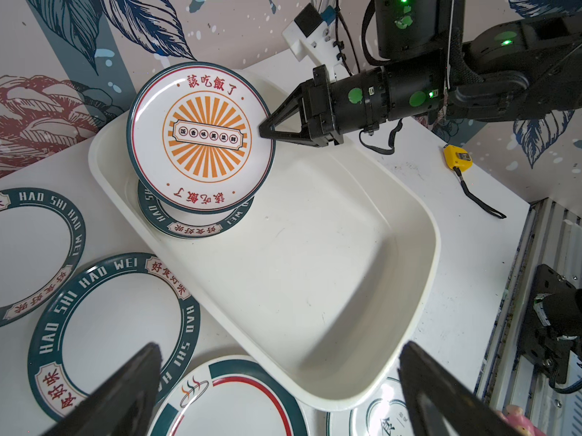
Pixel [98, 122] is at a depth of 42.3 cm.
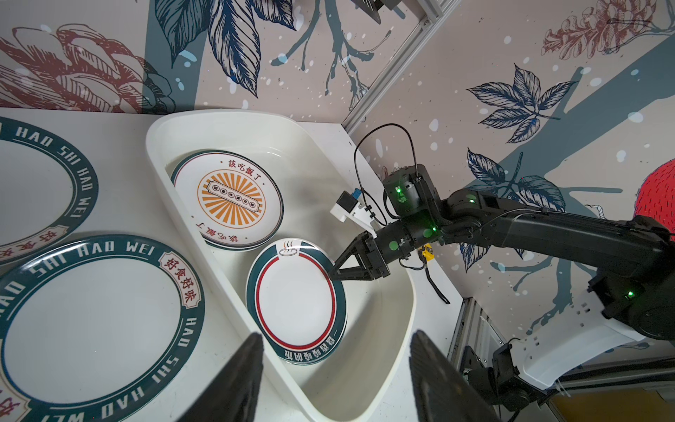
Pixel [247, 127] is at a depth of 46.2 cm.
